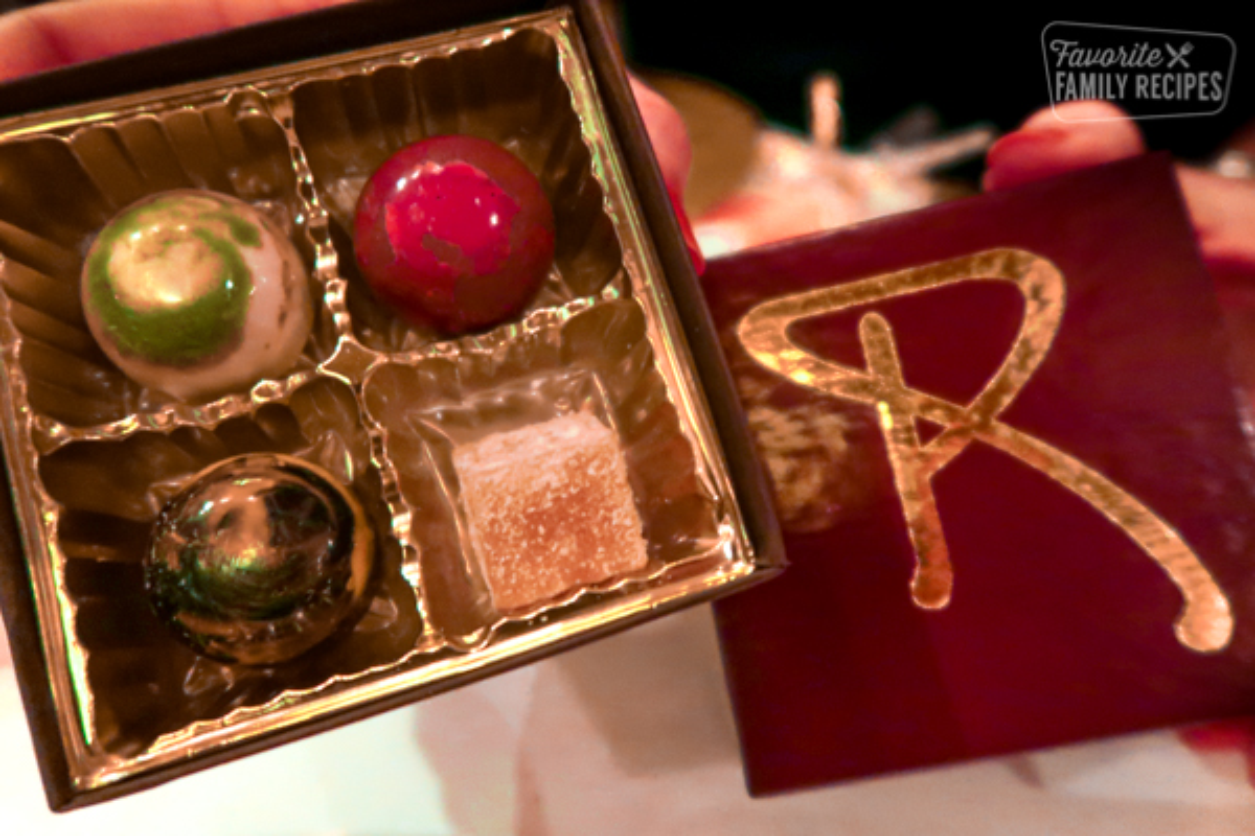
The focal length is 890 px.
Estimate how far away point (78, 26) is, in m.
0.129
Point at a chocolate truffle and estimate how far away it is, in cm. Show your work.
Location: (197, 295)
Endpoints: (84, 264), (310, 327)
Span in pixels = sqrt((310 - 84)**2 + (327 - 264)**2) = 235 px
Physical span ~ 2.8 cm
Distance = focal length * physical span / span in pixels = 890 * 2.8 / 235 = 10.6 cm
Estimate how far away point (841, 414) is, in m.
0.120
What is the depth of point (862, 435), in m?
0.119
